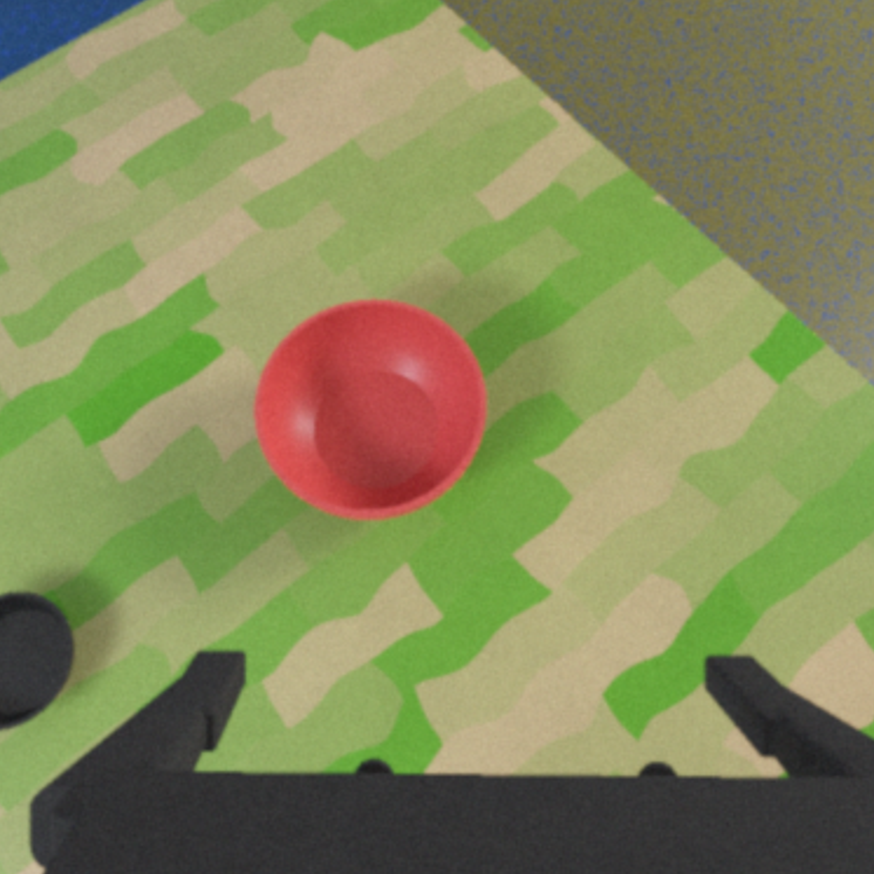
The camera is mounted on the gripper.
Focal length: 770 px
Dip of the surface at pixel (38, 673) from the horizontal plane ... 0°
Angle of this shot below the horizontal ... 71°
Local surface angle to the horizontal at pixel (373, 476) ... 3°
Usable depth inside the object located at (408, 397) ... 3.6 centimetres
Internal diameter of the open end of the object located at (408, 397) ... 10.2 centimetres
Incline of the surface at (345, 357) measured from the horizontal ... 45°
